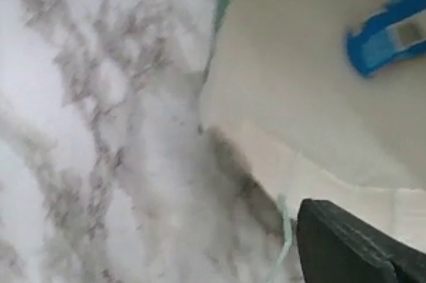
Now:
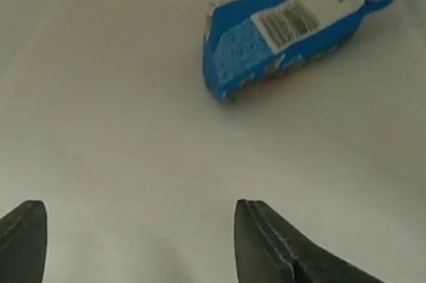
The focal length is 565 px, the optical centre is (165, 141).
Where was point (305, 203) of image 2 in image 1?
[351, 116]
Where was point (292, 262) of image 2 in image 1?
on the gripper
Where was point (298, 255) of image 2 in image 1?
on the gripper
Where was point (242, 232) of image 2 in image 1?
on the gripper
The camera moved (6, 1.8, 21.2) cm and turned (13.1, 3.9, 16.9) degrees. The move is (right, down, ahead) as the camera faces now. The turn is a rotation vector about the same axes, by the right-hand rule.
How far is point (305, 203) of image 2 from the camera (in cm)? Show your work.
Match in image 1: (351, 116)
Lens distortion: small
Without the rotation = (351, 116) rotated by (-13.1, -3.9, -16.9) degrees = (314, 197)
Shift in x = 314 - 305 = 9 px, too small to triangulate
Estimated depth ≈ 23.5 cm
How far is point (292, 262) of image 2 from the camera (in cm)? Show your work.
Match in image 1: it moves with the camera, so can't triangulate
Estimated depth ≈ 9.8 cm
